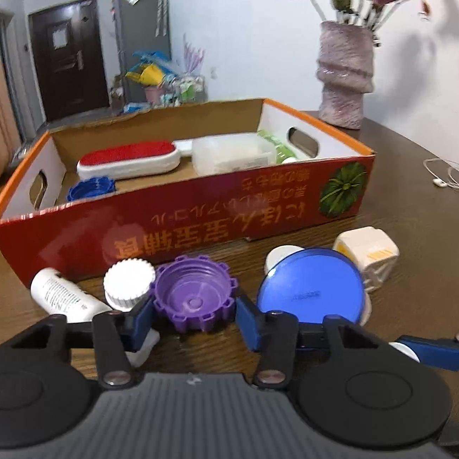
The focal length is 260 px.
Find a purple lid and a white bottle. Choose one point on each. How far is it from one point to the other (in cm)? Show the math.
Purple lid: pixel (193, 290), depth ≈ 15.2 cm
White bottle: pixel (58, 295), depth ≈ 14.9 cm
Offset in the image plane ≈ 8.7 cm
Depth offset = 15.2 - 14.9 = 0.3 cm
Total distance = sqrt(offset in the image plane^2 + depth offset^2) = sqrt(8.7^2 + 0.3^2) = 8.7 cm
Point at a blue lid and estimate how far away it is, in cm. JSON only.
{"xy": [313, 284], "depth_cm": 13.8}
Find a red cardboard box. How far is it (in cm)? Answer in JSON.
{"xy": [154, 219], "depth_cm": 17.3}
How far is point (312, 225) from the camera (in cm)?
22.8
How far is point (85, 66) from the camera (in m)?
3.461
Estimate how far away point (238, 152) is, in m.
0.272
